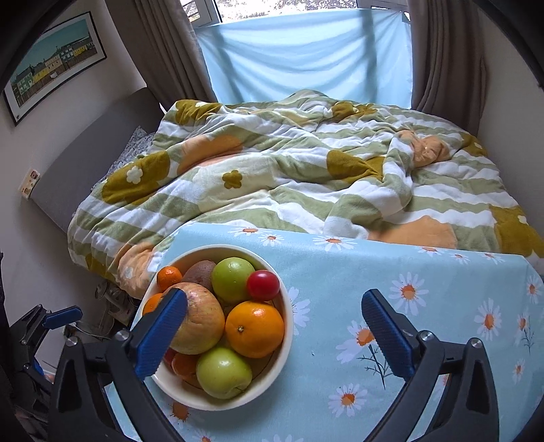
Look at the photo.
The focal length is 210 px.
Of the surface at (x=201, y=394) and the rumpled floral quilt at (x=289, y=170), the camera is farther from the rumpled floral quilt at (x=289, y=170).
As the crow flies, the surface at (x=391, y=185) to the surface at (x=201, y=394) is 21.1 inches.
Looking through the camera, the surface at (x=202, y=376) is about 5.9 inches away.
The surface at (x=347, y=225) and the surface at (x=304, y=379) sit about 12.0 inches from each other.
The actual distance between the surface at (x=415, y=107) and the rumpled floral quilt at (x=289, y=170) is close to 40.1 inches.
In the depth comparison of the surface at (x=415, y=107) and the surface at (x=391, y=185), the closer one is the surface at (x=391, y=185).
